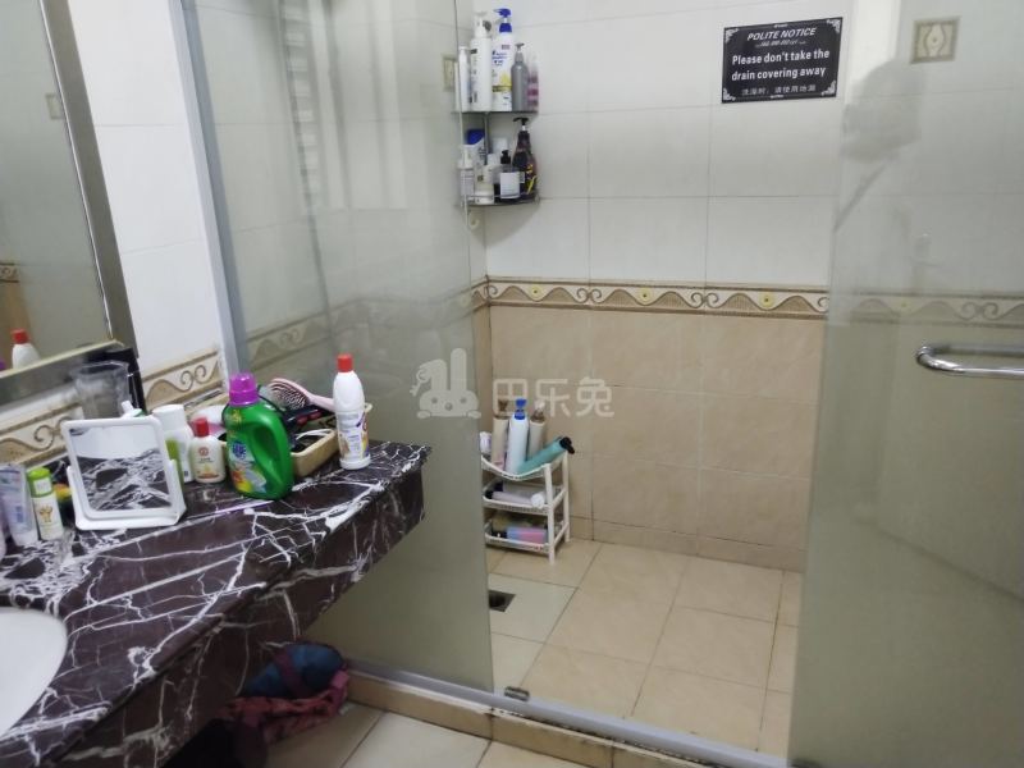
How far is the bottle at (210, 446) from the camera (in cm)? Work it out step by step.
Opposite edges: (202, 416), (209, 484)
Physical size: about 14.0 cm
Apparent size = sqrt((209 - 202)^2 + (484 - 416)^2) = 68 px
Focal length: about 890 px
Depth = focal length * physical size / apparent size = 890 * 14.0 / 68 = 183.2 cm
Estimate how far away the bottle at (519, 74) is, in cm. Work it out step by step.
Opposite edges: (520, 43), (520, 113)
Physical size: about 20.5 cm
Apparent size = 113 - 43 = 70 px
Depth = focal length * physical size / apparent size = 890 * 20.5 / 70 = 260.6 cm
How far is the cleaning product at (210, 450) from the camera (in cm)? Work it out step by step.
Opposite edges: (203, 416), (209, 484)
Physical size: about 13.9 cm
Apparent size = sqrt((209 - 203)^2 + (484 - 416)^2) = 68 px
Depth = focal length * physical size / apparent size = 890 * 13.9 / 68 = 181.9 cm
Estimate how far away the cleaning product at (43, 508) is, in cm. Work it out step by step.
Opposite edges: (37, 466), (53, 540)
Physical size: about 13.5 cm
Apparent size = sqrt((53 - 37)^2 + (540 - 466)^2) = 76 px
Depth = focal length * physical size / apparent size = 890 * 13.5 / 76 = 158.1 cm
